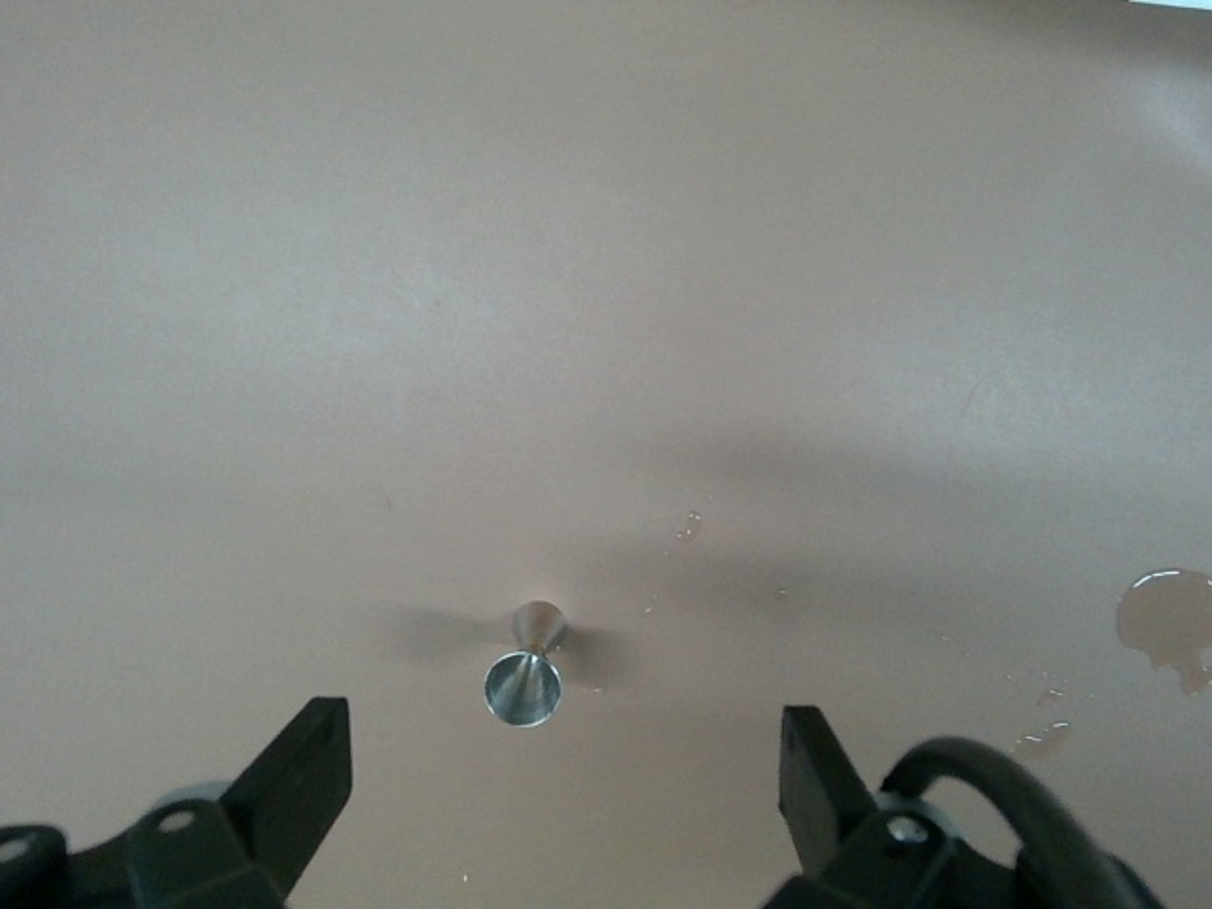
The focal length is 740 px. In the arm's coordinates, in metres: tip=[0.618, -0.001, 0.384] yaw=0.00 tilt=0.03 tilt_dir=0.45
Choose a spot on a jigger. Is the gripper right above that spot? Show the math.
Jigger: pixel (523, 680)
Where the gripper would land: (587, 505)
Offset right in the picture ≈ -0.041 m
Offset up in the picture ≈ -0.098 m
Picture right, in the arm's axes = (cos(yaw), sin(yaw)) = (cos(0.00), sin(0.00)) = (1.000, 0.000)
Picture up, in the arm's axes = (-sin(yaw), cos(yaw)) = (0.000, 1.000)
Move = offset right × picture right + offset up × picture up = -0.041 × (1.000, 0.000) + (-0.098) × (0.000, 1.000) = (-0.041, -0.098) m
New position = tip + move = (0.618, -0.001) + (-0.041, -0.098) = (0.577, -0.099) m
Length of the move = √((-0.041)² + (-0.098)²) = 0.106 m
Lined up (within 0.02 m)? 0.106 ≥ 0.02, so no
